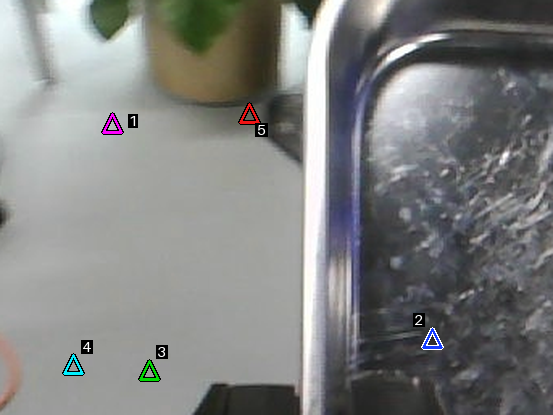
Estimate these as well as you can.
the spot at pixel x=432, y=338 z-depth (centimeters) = 15.1
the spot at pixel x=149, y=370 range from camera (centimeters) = 119.8
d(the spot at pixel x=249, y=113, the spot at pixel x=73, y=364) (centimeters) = 89.5
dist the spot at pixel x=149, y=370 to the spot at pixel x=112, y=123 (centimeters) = 55.1
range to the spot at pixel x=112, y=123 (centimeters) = 154.9
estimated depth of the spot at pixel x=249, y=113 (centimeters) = 192.0
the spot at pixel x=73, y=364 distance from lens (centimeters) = 118.5
